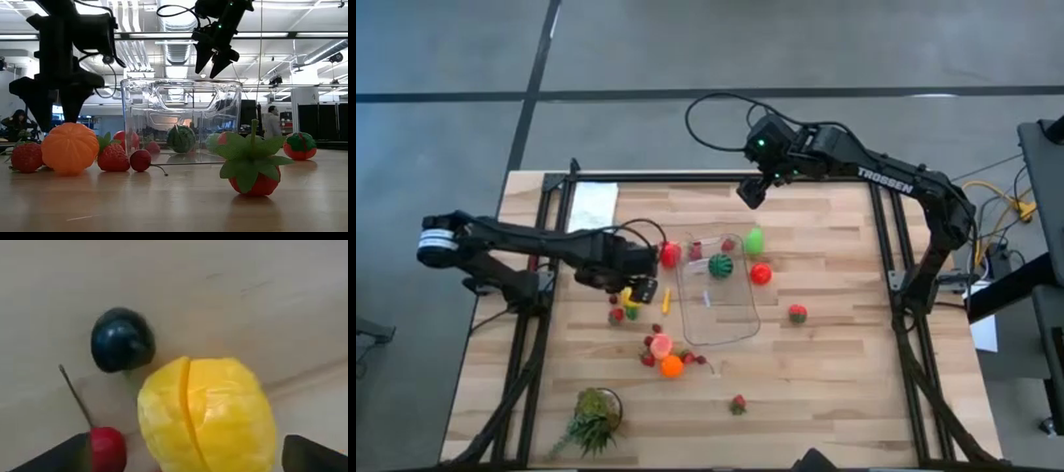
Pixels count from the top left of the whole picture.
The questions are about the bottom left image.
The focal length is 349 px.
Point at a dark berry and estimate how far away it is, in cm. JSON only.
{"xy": [122, 341], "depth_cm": 12.9}
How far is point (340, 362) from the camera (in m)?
0.15
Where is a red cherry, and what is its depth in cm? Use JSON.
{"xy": [106, 453], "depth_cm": 14.2}
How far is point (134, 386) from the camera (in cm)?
15.3
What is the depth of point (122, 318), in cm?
13.0
